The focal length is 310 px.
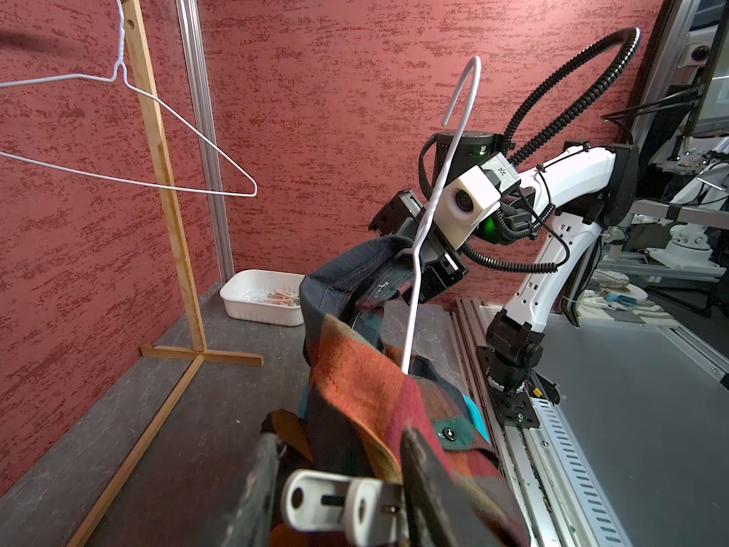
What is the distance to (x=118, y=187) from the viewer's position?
549mm

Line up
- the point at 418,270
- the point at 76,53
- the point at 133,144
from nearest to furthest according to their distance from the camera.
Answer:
the point at 418,270, the point at 76,53, the point at 133,144

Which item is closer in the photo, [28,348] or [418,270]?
[418,270]

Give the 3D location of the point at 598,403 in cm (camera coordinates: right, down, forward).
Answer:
(45.7, 23.8, 64.7)

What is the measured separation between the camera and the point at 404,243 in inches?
9.88

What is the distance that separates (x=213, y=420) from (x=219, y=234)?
552 mm

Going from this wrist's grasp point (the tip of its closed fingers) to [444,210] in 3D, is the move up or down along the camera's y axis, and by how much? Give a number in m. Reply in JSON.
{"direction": "up", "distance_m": 0.102}

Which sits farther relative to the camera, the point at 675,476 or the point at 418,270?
the point at 675,476

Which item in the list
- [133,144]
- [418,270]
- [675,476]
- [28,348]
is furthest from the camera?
[133,144]

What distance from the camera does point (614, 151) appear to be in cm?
48.2

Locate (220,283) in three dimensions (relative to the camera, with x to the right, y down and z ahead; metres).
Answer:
(-0.464, 0.030, 0.945)

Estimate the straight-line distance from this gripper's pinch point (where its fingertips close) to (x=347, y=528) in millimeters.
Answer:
19

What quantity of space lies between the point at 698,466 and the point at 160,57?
123.4 centimetres

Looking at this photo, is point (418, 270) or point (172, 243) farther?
point (172, 243)

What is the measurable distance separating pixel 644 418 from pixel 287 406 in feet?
2.198

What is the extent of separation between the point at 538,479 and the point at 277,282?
2.326ft

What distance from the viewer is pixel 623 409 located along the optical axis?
638mm

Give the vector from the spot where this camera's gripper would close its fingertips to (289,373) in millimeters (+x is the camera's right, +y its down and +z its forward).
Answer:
(-153, 148, 546)

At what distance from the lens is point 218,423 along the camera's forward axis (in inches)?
20.76

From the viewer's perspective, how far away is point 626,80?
0.704 meters

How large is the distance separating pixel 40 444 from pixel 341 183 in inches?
30.42

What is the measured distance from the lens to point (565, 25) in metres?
0.669

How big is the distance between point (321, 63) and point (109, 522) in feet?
2.911

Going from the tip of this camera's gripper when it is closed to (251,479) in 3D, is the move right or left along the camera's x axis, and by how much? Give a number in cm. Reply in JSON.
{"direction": "left", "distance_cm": 1.9}

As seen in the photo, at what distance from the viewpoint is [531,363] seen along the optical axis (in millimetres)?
578

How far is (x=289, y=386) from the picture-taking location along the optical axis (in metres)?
0.612

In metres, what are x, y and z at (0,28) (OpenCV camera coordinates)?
(-0.468, -0.295, 0.351)
